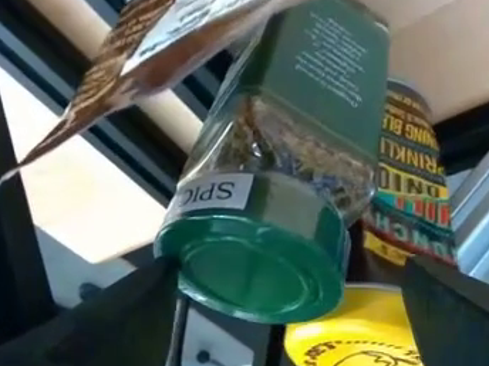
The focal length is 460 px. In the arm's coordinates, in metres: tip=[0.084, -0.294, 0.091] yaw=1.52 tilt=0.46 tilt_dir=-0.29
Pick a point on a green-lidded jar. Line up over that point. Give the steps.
Green-lidded jar: at (276, 192)
Going straight down, the gripper lands at: (277, 276)
Error right in the picture ≈ -0.002 m
Error up in the picture ≈ 0.022 m
Picture right, in the arm's axes = (cos(yaw), sin(yaw)) = (cos(1.52), sin(1.52)) = (0.051, 0.999)
Picture up, in the arm's axes = (-sin(yaw), cos(yaw)) = (-0.999, 0.051)
Move = error right * picture right + error up * picture up = -0.002 * (0.051, 0.999) + 0.022 * (-0.999, 0.051) = (-0.022, -0.001) m
Target = tip + move = (0.084, -0.294) + (-0.022, -0.001) = (0.062, -0.295) m
Length of the move = sqrt((-0.022)^2 + (-0.001)^2) = 0.022 m
Already lined up (within 0.02 m)? 0.022 >= 0.02, so no
